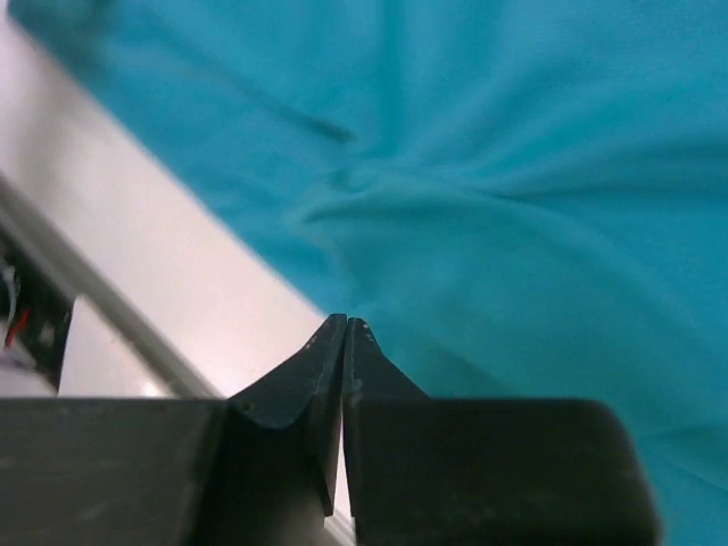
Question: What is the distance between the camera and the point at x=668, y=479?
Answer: 16.9 cm or so.

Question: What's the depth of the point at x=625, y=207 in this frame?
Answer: That's 16.3 cm.

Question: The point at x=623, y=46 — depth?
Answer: Approximately 15.7 cm.

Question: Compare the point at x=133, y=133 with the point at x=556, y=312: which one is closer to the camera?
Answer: The point at x=556, y=312 is the nearer one.

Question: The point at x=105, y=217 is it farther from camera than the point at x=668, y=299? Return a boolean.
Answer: True

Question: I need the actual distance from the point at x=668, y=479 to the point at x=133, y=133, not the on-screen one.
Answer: 37.2 cm

